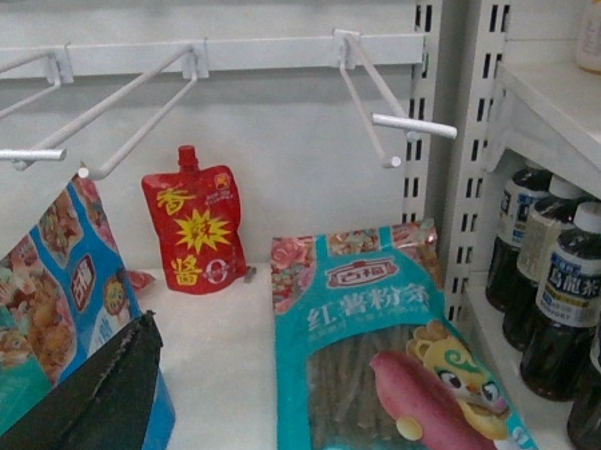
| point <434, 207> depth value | 70.5 cm. |
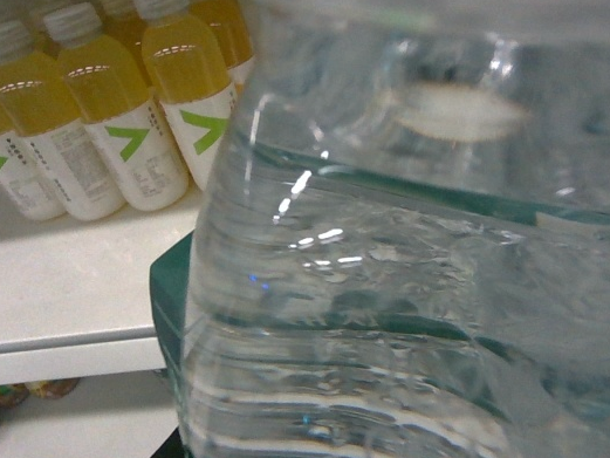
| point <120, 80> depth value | 39.0 cm. |
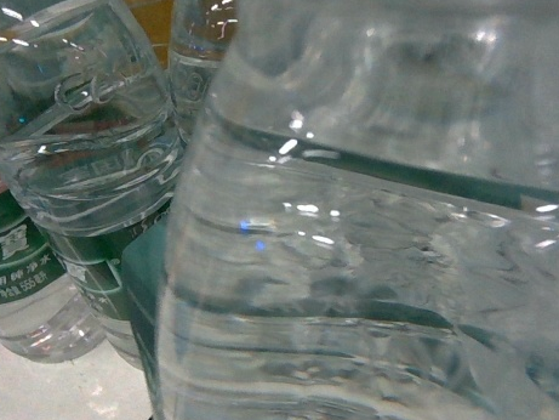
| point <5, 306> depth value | 21.7 cm. |
